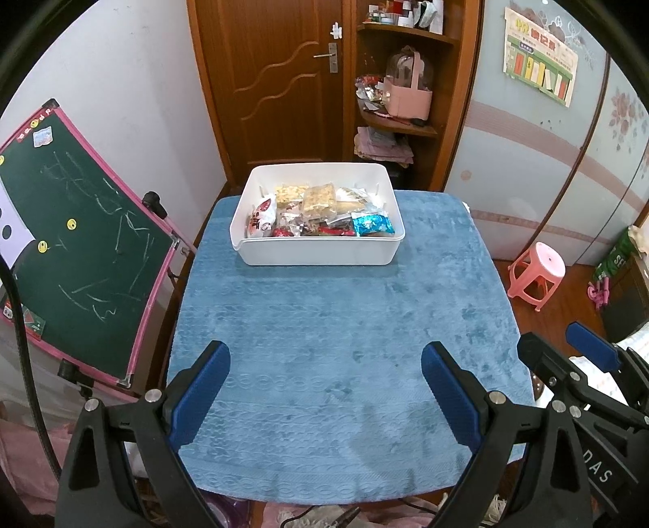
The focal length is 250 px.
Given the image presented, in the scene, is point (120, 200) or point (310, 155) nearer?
point (120, 200)

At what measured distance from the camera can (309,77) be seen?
1.082m

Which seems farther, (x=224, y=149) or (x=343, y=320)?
(x=224, y=149)

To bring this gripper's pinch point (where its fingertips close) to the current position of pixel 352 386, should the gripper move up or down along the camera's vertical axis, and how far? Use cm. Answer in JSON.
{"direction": "down", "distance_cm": 13.3}

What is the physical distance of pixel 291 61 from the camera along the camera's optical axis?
3.279 feet

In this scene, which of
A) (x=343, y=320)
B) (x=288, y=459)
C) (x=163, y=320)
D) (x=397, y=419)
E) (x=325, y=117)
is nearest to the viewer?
(x=288, y=459)

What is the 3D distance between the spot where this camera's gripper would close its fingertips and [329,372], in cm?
26.2

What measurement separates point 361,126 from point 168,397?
1594mm

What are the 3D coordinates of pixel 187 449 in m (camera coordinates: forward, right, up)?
(0.285, -0.217, -0.279)

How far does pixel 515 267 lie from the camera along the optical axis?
1.202m

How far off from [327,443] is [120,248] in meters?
0.682

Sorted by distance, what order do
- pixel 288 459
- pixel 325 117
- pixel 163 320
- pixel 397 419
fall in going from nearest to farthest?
pixel 288 459
pixel 397 419
pixel 163 320
pixel 325 117

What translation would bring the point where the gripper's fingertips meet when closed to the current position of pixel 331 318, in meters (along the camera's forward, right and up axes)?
(0.287, 0.016, -0.038)

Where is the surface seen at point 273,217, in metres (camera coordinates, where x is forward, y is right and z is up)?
(0.476, -0.096, 0.113)

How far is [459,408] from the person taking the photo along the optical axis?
0.071m

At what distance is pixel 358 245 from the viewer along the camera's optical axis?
42.1cm

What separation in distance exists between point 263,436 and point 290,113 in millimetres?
1571

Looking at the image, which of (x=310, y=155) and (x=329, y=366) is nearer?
(x=329, y=366)

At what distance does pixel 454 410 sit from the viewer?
0.075 metres

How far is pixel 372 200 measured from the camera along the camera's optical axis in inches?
23.06

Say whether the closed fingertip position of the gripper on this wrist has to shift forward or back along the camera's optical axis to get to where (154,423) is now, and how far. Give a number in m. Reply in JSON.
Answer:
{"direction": "back", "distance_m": 0.076}

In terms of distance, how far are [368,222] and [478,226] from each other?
3.252ft

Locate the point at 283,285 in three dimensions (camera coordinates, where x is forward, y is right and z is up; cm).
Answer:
(45.7, -7.2, -1.8)

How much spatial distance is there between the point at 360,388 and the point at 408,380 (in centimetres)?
7.8

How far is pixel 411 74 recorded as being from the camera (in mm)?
684

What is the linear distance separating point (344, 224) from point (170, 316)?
1074mm

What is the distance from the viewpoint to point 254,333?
0.405 m
